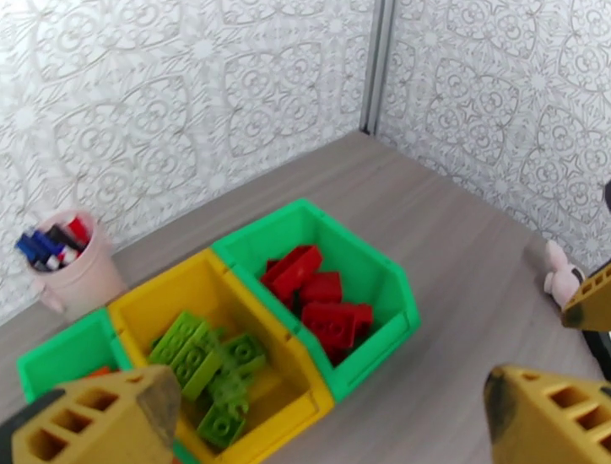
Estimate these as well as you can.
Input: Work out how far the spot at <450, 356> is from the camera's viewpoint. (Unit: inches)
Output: Around 13.2 inches.
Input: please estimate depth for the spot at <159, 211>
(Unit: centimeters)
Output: Around 48.3 centimeters.
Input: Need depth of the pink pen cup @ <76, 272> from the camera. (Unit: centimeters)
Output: Around 26.6 centimeters.
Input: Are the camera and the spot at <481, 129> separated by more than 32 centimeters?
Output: Yes.
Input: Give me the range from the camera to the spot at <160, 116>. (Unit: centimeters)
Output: Around 40.4 centimeters.
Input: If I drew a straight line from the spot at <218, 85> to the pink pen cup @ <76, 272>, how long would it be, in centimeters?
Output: Around 30.6 centimeters.
